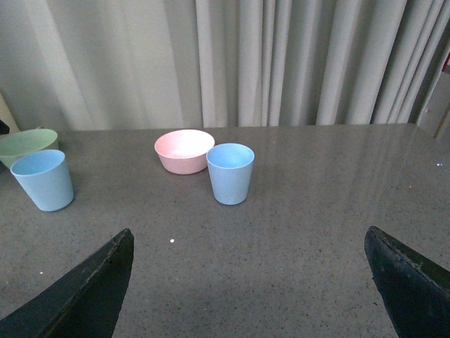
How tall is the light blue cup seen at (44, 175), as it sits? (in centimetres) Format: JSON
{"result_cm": 8.1}

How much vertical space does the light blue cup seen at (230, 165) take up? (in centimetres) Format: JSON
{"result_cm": 7.9}

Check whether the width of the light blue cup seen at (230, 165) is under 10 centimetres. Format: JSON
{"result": true}

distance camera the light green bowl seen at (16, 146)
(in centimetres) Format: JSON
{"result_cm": 61.8}

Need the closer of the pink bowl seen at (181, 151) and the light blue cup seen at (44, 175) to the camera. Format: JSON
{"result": "light blue cup"}

